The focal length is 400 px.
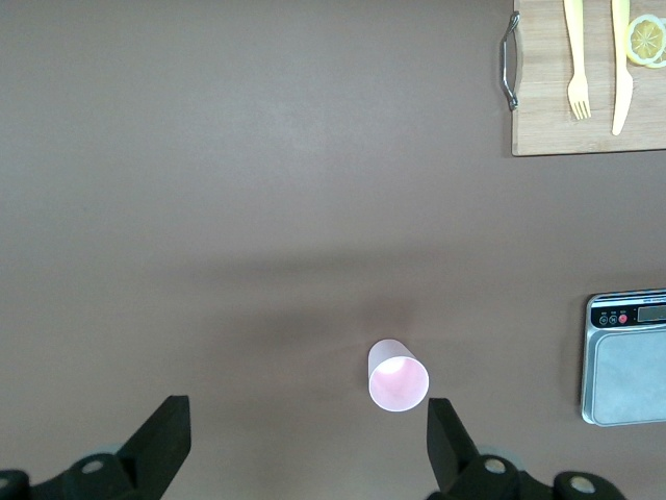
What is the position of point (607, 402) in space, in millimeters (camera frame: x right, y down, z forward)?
(396, 216, 584)

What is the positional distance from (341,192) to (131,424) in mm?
449

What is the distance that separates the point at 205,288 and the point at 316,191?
20.0cm

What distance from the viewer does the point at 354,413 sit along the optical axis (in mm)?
597

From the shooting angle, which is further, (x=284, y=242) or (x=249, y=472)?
(x=249, y=472)

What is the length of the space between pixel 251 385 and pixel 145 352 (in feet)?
0.508

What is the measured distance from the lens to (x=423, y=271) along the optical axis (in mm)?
563

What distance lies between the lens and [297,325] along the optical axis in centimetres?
56.7

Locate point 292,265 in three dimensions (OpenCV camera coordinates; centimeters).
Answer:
(-5.9, 1.4, 55.0)

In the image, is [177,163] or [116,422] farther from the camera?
[116,422]

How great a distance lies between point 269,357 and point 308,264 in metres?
0.147

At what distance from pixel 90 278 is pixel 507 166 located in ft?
1.909

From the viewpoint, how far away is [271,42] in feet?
1.630

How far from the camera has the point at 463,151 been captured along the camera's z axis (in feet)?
1.760

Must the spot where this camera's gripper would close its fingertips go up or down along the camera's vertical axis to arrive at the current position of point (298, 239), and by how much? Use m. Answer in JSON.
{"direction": "up", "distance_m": 0.083}

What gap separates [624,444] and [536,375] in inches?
7.91

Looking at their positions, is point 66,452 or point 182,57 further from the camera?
point 66,452

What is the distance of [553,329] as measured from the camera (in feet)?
1.944

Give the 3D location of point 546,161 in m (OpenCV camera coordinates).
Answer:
(0.287, -0.126, 0.546)

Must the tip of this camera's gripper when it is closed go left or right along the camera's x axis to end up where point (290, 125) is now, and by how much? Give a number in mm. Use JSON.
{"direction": "left", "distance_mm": 48}

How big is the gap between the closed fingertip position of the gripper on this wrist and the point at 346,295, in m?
0.400

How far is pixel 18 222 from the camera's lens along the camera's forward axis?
1.697ft

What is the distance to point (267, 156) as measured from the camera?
0.522 meters

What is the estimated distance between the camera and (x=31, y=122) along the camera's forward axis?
49.6 centimetres

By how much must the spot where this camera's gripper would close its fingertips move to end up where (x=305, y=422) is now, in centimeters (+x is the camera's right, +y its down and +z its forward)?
(-3.5, 18.6, 43.1)
